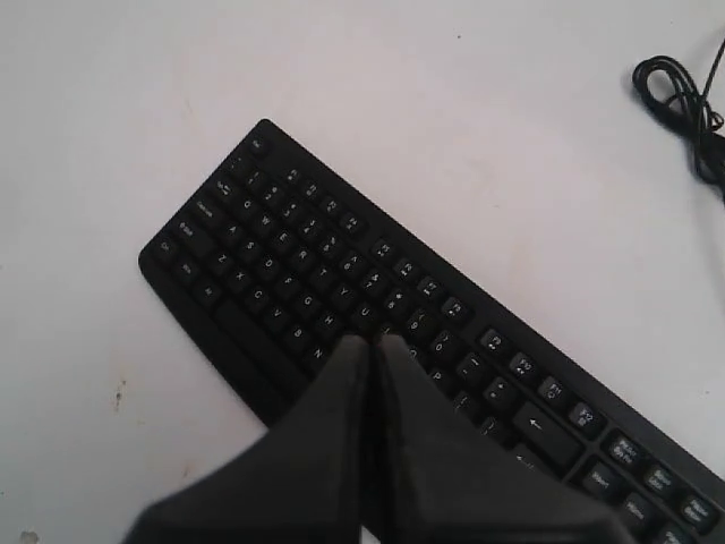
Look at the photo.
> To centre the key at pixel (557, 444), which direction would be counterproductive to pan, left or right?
Left.
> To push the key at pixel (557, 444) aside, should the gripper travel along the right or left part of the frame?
Right.
